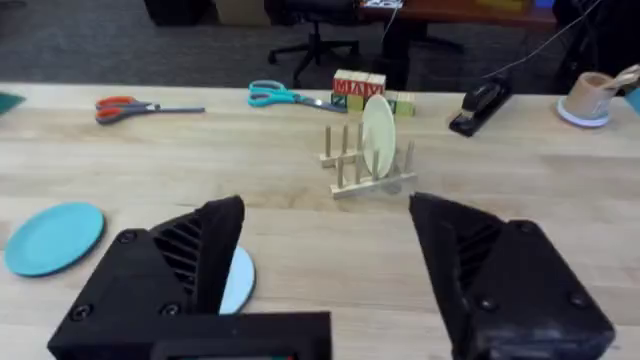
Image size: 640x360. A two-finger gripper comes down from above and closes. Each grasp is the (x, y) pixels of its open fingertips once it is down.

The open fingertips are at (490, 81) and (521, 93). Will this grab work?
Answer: No

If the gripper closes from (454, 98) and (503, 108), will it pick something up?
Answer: Yes

